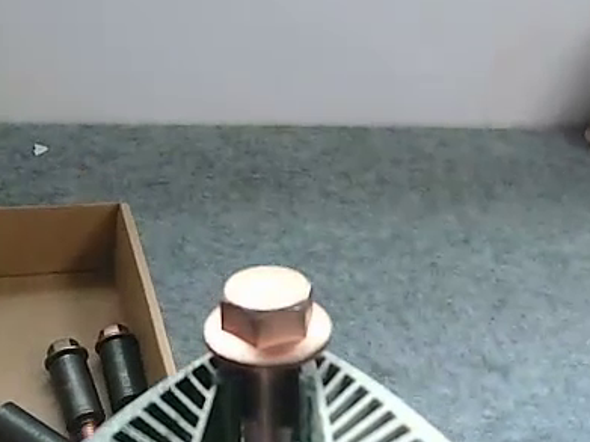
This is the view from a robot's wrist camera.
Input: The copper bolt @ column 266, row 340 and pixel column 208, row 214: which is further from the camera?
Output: pixel column 208, row 214
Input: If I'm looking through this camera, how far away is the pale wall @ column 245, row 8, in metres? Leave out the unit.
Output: 0.472
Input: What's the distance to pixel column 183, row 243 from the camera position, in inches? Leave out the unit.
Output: 16.6
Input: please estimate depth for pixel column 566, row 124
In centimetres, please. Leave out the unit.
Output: 65.8
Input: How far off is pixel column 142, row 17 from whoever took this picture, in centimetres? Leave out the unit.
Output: 45.2
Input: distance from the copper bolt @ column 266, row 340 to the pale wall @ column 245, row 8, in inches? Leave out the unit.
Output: 15.6
